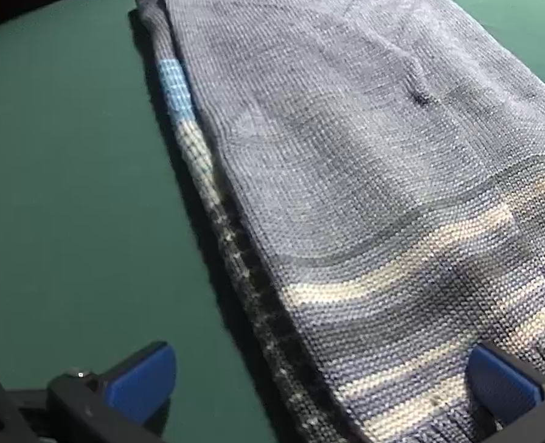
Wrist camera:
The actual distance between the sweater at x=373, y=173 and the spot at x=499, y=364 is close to 0.104 metres.
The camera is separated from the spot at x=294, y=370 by 0.145 metres.
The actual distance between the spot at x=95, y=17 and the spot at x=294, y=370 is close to 0.372 metres.
